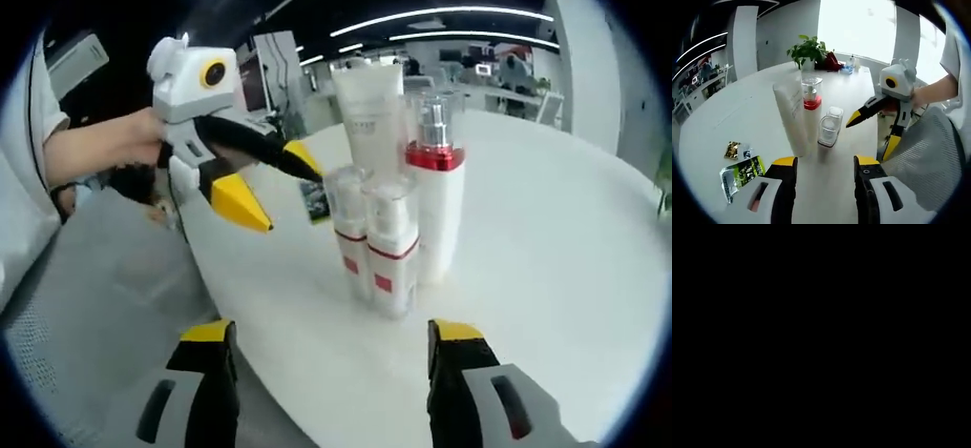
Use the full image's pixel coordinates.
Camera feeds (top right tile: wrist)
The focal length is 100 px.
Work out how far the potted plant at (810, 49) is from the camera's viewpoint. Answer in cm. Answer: About 71.9 cm
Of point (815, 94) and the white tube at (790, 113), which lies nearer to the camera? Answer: The white tube at (790, 113)
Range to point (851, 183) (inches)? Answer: About 6.7 in
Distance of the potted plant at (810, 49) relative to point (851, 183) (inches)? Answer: About 35.3 in
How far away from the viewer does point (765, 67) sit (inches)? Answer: About 105.7 in
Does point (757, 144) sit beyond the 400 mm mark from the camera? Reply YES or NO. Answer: NO
